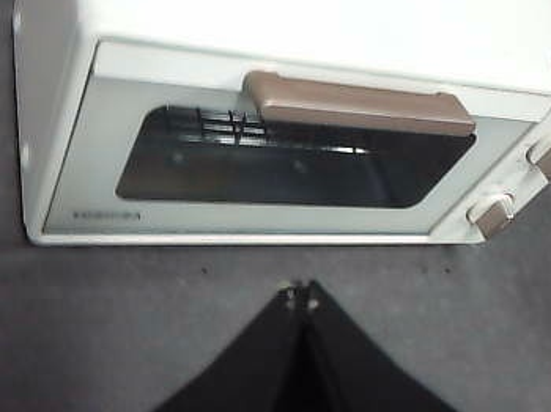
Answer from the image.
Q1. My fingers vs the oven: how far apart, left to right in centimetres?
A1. Left: 0.7 centimetres.

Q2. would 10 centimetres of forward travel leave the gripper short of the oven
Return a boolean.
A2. True

